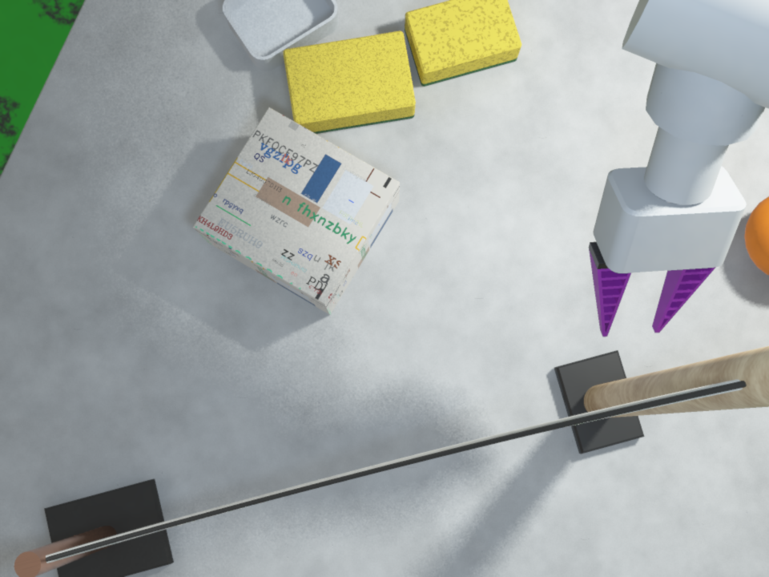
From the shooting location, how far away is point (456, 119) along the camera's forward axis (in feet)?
3.002

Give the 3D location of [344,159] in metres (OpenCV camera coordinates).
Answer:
(-0.035, -0.112, 0.837)

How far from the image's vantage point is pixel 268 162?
0.837 metres

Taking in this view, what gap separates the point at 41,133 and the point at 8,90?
0.769m

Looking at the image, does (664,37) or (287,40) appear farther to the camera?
(287,40)

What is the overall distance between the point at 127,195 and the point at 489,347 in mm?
370

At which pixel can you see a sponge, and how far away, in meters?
[460,38], 0.888 meters

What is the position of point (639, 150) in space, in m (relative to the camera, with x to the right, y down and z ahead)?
(0.243, -0.131, 0.910)

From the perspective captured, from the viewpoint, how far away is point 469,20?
0.891 m

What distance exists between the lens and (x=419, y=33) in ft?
2.916

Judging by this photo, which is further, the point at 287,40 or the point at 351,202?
the point at 287,40

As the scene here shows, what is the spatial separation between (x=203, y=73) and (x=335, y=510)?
0.433 meters

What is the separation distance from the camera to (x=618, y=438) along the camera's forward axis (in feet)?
2.804

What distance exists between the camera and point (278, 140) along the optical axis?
839mm

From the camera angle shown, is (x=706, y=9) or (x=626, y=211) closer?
(x=706, y=9)

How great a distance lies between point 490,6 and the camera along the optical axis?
89.3 cm

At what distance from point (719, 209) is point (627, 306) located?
0.296 m

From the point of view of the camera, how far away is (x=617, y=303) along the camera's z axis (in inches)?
26.54
